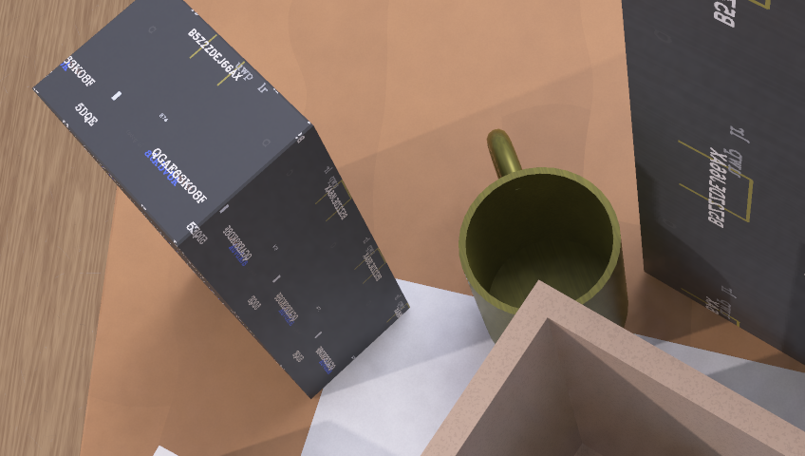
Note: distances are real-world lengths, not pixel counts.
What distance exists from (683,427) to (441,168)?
0.24 meters

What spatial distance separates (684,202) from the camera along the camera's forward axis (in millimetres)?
546

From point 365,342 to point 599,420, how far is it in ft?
0.45

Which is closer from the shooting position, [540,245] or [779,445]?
[779,445]

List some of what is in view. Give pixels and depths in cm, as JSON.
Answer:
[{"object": "mug", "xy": [540, 240], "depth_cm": 66.0}]

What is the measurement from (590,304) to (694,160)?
0.09 metres

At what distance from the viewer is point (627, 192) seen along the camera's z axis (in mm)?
667

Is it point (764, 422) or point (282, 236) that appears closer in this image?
point (764, 422)

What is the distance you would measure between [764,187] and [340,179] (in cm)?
15.5

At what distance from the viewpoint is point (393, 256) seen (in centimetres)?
67.6

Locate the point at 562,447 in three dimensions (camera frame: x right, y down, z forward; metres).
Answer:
(0.067, 0.092, 0.591)

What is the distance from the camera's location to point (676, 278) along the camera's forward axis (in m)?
0.63

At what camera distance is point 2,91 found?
1893 mm

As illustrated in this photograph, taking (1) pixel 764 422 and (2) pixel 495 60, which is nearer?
(1) pixel 764 422

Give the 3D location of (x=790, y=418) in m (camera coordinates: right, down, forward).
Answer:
(0.168, 0.082, 0.611)

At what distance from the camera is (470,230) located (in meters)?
0.59

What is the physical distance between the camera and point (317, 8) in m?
0.74

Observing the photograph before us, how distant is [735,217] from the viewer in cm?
52.7
